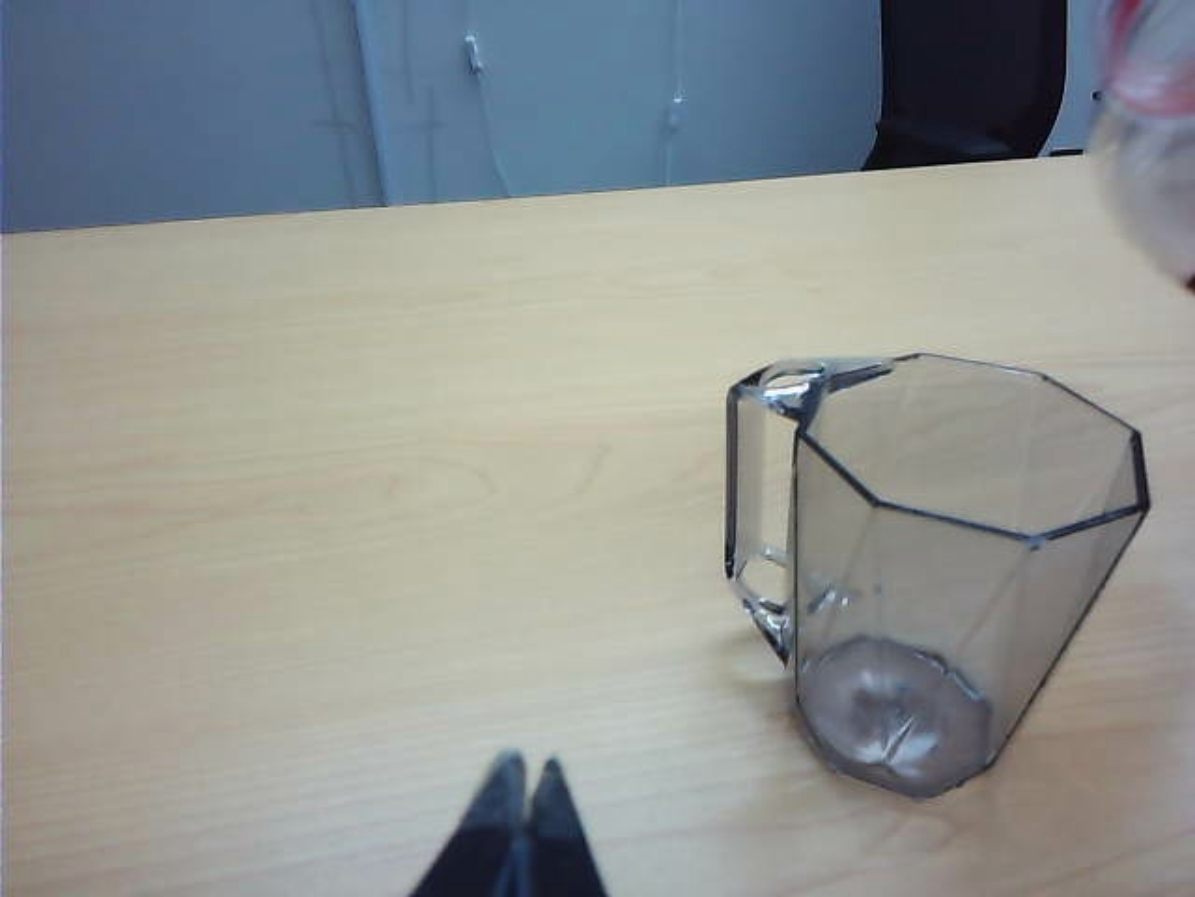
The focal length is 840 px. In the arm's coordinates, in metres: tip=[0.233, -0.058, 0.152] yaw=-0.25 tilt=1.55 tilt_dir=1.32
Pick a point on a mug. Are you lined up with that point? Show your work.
Mug: pixel (910, 569)
Where the gripper would land, going straight down: below the picture
Error right in the picture ≈ 0.073 m
Error up in the picture ≈ 0.089 m
Picture right, in the arm's axes = (cos(yaw), sin(yaw)) = (cos(-0.25), sin(-0.25)) = (0.969, -0.247)
Picture up, in the arm's axes = (-sin(yaw), cos(yaw)) = (0.247, 0.969)
Move = error right × picture right + error up × picture up = 0.073 × (0.969, -0.247) + 0.089 × (0.247, 0.969) = (0.093, 0.068) m
Goal = tip + move = (0.233, -0.058) + (0.093, 0.068) = (0.326, 0.010) m
Length of the move = √(0.093² + 0.068²) = 0.115 m
Lined up (within 0.02 m)? 0.115 ≥ 0.02, so no
